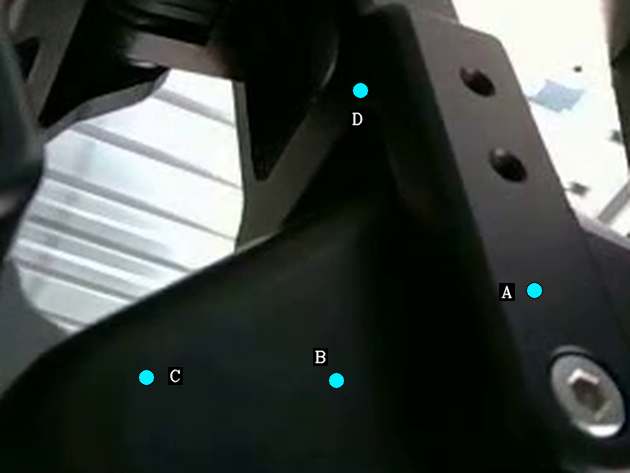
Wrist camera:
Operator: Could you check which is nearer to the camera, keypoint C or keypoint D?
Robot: Keypoint C, by the look of it.
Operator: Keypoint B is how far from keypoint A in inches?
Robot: Somewhere around 0.6 inches.
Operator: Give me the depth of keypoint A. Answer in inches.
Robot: Close to 2.8 inches.
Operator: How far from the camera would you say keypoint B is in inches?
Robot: Depth: 2.8 inches.
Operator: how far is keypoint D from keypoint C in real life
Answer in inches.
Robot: roughly 1.6 inches
